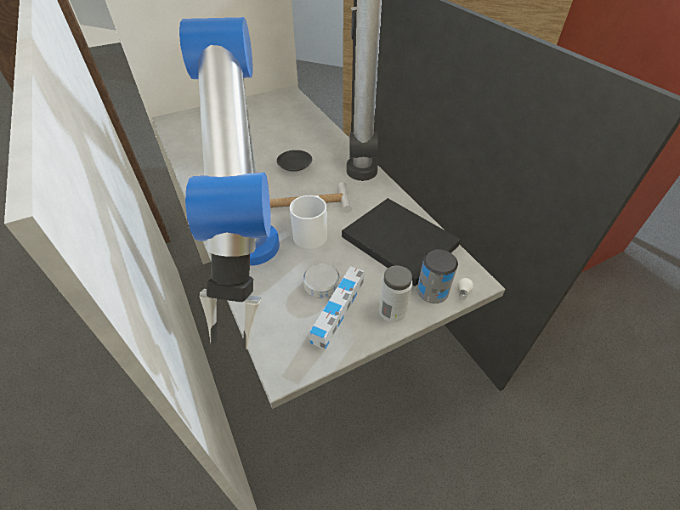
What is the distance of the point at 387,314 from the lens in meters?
0.873

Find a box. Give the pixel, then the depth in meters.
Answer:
[337, 308], 0.865 meters

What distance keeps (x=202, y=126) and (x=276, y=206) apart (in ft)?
1.587

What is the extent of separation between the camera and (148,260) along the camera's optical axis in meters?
0.993

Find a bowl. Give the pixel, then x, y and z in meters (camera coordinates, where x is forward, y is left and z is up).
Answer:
(294,160), at (1.323, 0.149, 0.311)

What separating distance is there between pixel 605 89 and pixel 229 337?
5.288 feet

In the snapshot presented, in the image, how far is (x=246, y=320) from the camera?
693mm

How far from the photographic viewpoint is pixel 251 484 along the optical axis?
1.412 meters

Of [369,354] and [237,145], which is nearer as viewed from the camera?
[237,145]

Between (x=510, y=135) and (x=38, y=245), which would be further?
(x=510, y=135)

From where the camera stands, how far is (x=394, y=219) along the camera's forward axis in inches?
42.82

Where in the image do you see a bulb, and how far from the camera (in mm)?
(465, 287), 924 mm

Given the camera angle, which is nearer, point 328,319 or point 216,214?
point 216,214

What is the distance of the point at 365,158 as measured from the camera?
1.214 meters

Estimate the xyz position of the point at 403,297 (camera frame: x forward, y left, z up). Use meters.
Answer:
(0.825, -0.130, -0.088)

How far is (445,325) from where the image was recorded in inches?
73.05

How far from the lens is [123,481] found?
1.420m

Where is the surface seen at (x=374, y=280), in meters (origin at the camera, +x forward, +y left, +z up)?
(0.975, -0.083, -0.063)

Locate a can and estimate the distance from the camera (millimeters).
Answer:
(437,275), 855 millimeters

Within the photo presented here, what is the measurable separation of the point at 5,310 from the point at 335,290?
1880 millimetres

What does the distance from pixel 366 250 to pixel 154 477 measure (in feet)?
3.788
